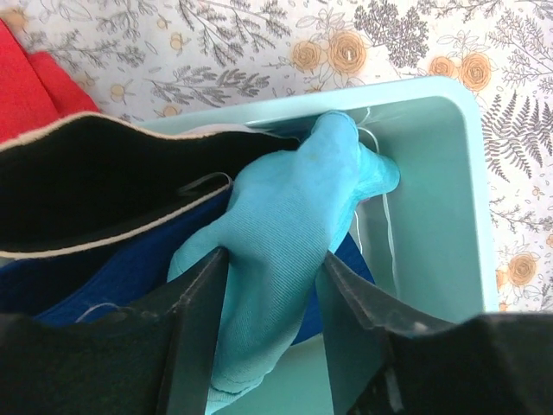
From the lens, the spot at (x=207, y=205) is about 18 cm away.
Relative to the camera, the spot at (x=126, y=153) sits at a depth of 15 cm.
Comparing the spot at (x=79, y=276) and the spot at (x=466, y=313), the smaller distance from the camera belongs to the spot at (x=79, y=276).
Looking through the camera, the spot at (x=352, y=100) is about 19 cm away.
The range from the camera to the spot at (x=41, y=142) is 12 cm.
